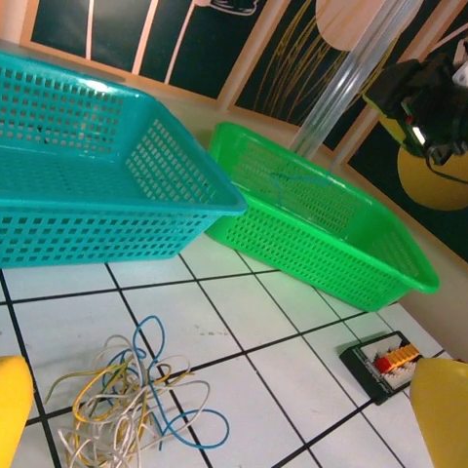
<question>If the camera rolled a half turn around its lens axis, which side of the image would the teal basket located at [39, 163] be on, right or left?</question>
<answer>right</answer>
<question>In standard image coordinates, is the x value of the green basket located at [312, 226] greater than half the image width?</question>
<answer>yes</answer>
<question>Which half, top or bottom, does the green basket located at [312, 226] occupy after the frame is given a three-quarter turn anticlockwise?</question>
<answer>bottom</answer>
